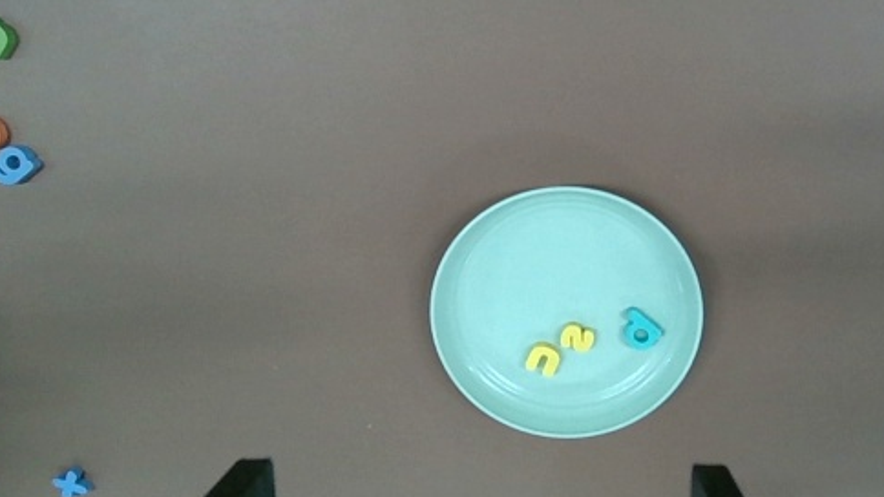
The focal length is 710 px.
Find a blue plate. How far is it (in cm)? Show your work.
Pixel: (550, 260)
Edge pixels: (431, 312), (702, 312)
Apparent size = 702 − 431 = 271 px
Actual size ≈ 19.7 cm
Depth = focal length × actual size ÷ apparent size = 710 × 19.7 ÷ 271 = 51.6 cm
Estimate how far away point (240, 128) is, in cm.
51.2
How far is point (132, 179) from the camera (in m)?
0.528
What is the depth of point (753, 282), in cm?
52.3
